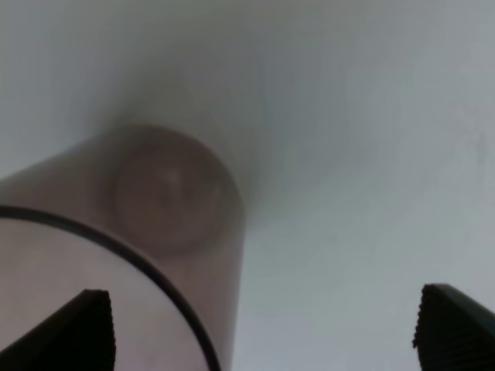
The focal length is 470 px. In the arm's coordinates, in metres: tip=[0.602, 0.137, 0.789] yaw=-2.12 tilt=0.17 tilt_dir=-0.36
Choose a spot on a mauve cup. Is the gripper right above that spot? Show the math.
Mauve cup: pixel (141, 192)
Where the gripper would land: (264, 250)
Error right in the image: about -0.041 m
Error up in the image: about 0.021 m
Image right, in the arm's axes = (cos(yaw), sin(yaw)) = (cos(-2.12), sin(-2.12)) = (-0.522, -0.853)
Image up, in the arm's axes = (-sin(yaw), cos(yaw)) = (0.853, -0.522)
Move = error right * image right + error up * image up = -0.041 * (-0.522, -0.853) + 0.021 * (0.853, -0.522) = (0.039, 0.024) m
Goal = tip + move = (0.602, 0.137) + (0.039, 0.024) = (0.641, 0.161) m
Distance to move = sqrt(0.039^2 + 0.024^2) = 0.046 m
Lined up (within 0.02 m)? 0.046 >= 0.02, so no
